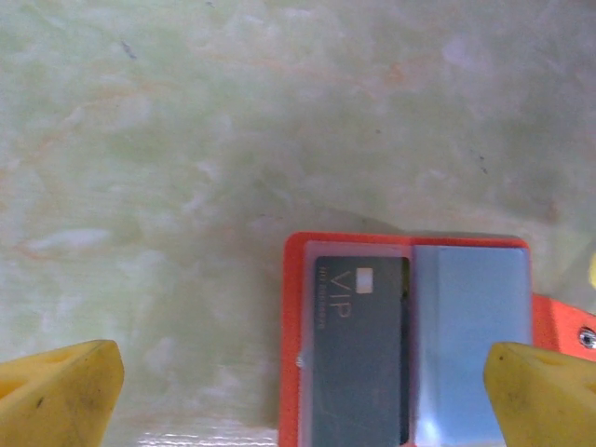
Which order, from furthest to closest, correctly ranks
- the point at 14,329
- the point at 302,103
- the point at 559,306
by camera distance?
1. the point at 559,306
2. the point at 302,103
3. the point at 14,329

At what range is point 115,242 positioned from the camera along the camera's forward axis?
0.158 metres

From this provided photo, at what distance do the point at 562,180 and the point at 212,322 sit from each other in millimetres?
213

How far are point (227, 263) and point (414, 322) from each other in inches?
3.65

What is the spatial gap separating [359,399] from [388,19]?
19.3 cm

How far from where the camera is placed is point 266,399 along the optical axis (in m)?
0.167

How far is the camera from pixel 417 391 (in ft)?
0.555

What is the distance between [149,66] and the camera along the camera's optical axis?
0.549ft

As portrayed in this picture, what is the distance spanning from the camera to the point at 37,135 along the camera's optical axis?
0.155 meters

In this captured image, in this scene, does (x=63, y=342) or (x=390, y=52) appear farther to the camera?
(x=390, y=52)

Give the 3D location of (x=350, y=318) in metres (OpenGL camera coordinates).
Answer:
(0.023, -0.042, -0.162)

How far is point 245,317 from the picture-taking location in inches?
6.60

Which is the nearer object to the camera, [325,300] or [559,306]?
[325,300]

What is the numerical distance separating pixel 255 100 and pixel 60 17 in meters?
0.092

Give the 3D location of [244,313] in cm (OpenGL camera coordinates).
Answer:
(-2.5, -4.1, -16.8)

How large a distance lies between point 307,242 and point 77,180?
104 millimetres

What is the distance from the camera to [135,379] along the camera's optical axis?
155 mm

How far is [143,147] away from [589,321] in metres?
0.247

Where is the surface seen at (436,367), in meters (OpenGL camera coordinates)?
(0.066, -0.069, -0.174)

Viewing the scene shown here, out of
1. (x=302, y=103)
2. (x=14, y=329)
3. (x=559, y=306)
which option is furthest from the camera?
(x=559, y=306)

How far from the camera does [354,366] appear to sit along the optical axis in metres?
0.160

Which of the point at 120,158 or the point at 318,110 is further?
the point at 318,110

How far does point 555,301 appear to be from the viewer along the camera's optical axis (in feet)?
0.670
